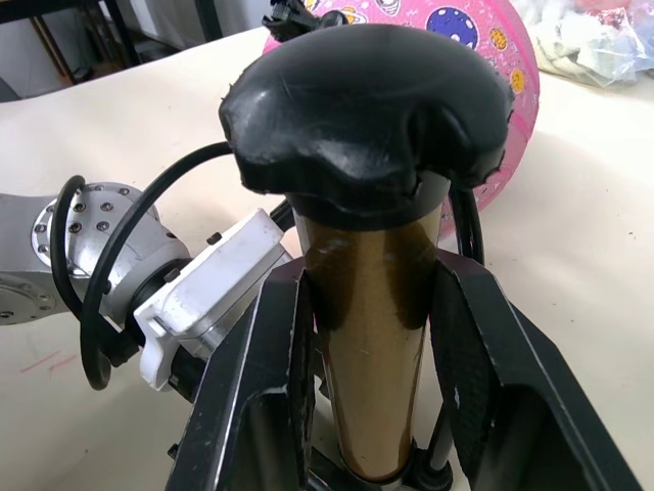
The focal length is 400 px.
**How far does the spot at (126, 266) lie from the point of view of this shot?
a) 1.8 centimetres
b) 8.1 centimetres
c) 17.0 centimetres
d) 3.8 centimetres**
c)

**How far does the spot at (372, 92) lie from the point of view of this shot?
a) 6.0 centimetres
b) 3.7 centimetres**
a)

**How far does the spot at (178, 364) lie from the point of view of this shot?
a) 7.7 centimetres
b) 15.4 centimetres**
b)

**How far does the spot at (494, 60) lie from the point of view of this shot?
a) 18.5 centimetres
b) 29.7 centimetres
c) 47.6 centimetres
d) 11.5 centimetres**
a)

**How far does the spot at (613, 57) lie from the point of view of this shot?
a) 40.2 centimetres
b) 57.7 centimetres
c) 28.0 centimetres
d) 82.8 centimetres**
a)

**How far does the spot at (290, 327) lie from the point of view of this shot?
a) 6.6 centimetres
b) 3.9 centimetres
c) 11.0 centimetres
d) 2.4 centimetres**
a)

